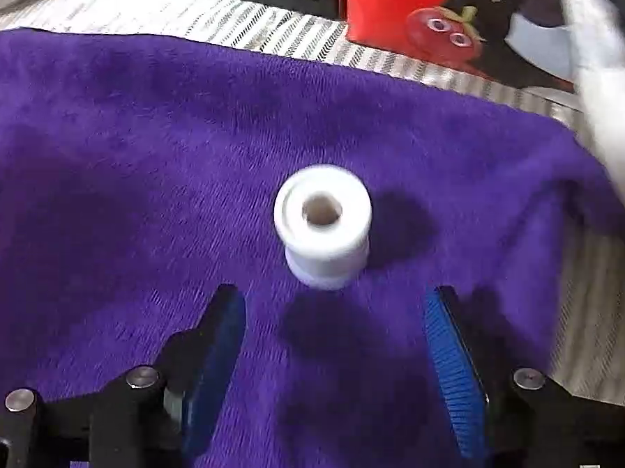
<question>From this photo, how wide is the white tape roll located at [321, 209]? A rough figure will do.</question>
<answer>Around 3cm across.</answer>
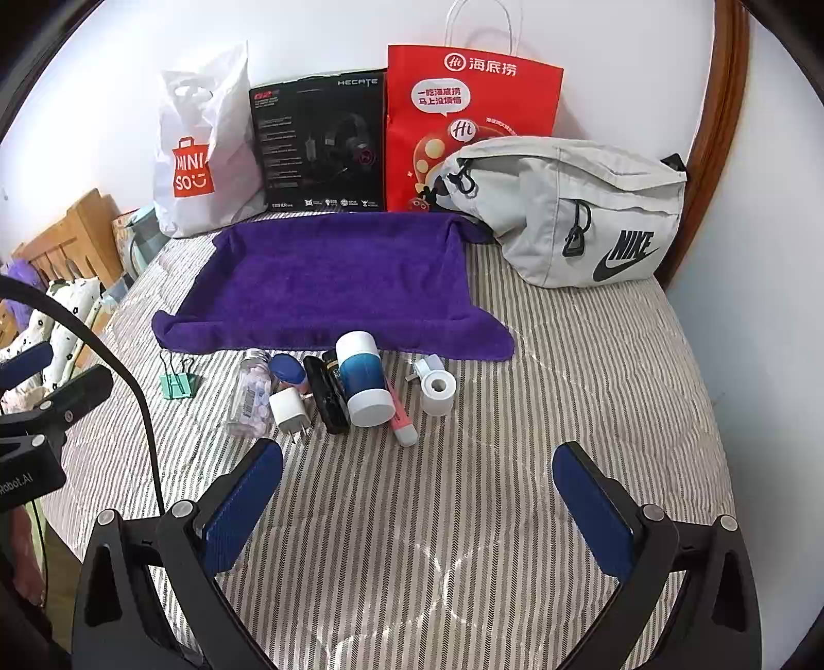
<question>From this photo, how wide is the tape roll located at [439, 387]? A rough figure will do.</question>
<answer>Around 3cm across.</answer>
